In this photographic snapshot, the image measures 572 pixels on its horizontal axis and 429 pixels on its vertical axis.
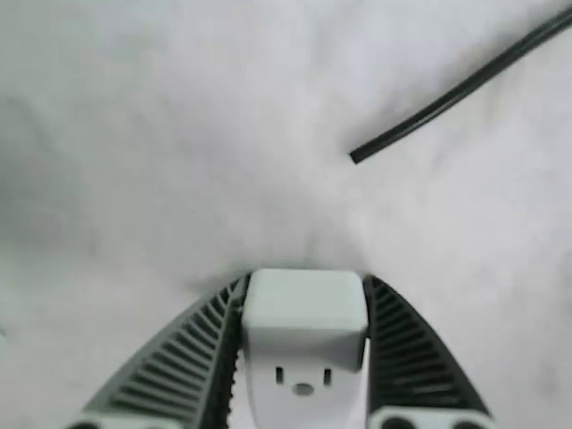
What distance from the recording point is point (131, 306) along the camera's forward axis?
149 millimetres

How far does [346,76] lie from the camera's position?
0.381ft

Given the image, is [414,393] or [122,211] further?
[122,211]

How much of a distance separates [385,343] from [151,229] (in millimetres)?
81

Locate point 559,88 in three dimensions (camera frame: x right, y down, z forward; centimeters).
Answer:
(7.2, -3.3, 11.3)

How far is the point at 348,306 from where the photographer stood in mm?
113

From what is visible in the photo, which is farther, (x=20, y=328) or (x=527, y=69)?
(x=20, y=328)

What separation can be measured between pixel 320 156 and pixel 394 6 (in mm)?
43

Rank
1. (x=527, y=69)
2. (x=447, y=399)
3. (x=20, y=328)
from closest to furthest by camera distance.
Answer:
(x=447, y=399)
(x=527, y=69)
(x=20, y=328)

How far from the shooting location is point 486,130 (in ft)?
0.387

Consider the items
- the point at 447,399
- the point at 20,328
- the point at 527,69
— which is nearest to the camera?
the point at 447,399

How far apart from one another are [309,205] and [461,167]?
4.5cm

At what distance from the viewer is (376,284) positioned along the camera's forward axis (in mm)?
132

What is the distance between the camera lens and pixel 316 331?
10.9 centimetres

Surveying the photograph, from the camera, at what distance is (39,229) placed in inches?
5.45

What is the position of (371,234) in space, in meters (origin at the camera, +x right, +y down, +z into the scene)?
(0.027, 0.006, 0.134)

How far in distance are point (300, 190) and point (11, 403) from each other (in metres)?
0.149

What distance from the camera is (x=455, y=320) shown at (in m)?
0.147

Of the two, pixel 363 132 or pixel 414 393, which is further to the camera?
pixel 363 132

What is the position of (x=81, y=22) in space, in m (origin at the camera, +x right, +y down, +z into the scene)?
(-0.054, -0.051, 0.110)

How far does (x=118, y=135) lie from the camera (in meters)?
0.124

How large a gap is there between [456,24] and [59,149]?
116 millimetres
